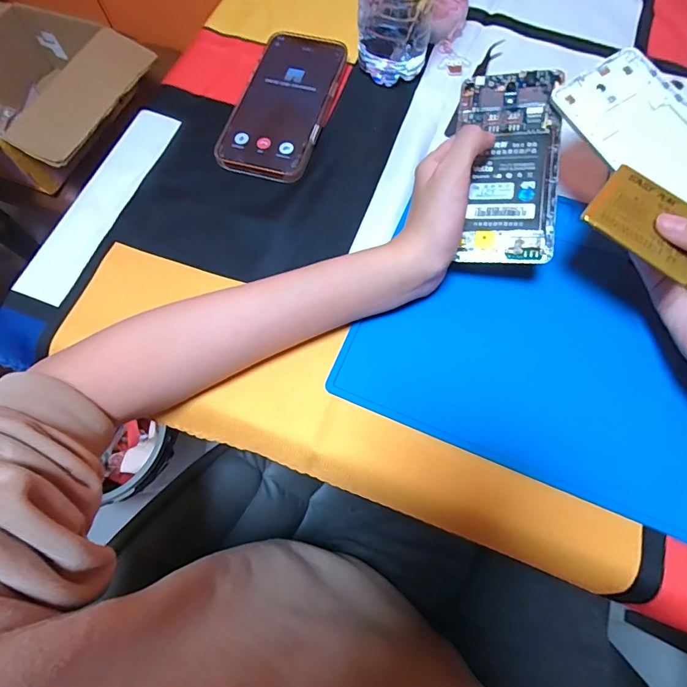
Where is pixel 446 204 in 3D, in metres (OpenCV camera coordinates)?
(0.066, -0.089, 0.267)

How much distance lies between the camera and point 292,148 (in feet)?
1.20

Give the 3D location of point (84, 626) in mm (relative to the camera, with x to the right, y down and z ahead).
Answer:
(-110, 120, 176)

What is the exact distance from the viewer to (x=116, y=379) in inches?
10.06

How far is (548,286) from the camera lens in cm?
32.4

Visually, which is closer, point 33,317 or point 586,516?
point 586,516

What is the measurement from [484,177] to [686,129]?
5.12 inches

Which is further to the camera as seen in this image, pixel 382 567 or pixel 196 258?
pixel 382 567

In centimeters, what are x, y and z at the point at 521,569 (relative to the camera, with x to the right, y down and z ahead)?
(18.4, 23.3, 42.9)

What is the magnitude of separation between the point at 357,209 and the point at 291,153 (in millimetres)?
79

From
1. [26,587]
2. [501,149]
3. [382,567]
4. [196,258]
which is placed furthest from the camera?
[382,567]

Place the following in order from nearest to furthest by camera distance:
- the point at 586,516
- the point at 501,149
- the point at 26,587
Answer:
the point at 26,587
the point at 586,516
the point at 501,149

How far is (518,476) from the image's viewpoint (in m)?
0.27

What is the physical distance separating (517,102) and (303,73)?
0.21 meters

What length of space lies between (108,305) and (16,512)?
21.1 cm

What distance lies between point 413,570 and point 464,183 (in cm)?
40.4

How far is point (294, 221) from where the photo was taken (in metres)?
0.35

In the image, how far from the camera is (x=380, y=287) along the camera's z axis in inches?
10.86

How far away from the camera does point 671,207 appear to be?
0.26 metres

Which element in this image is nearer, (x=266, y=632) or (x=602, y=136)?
(x=602, y=136)

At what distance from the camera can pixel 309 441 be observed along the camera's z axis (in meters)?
0.29

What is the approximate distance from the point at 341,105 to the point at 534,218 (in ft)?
0.74

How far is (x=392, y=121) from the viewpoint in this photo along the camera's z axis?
0.38 meters
